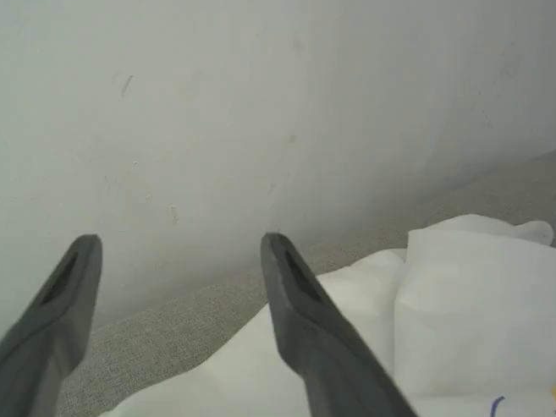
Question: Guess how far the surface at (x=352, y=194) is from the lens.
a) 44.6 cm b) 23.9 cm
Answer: a

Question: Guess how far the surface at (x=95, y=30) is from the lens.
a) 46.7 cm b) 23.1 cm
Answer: b

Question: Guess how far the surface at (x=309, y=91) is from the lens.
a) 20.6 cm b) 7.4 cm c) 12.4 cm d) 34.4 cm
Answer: d

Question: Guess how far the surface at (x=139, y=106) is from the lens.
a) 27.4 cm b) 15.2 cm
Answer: a

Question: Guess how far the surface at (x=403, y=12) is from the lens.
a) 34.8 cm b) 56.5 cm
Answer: a

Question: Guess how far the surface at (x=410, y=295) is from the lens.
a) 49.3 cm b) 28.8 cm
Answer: b

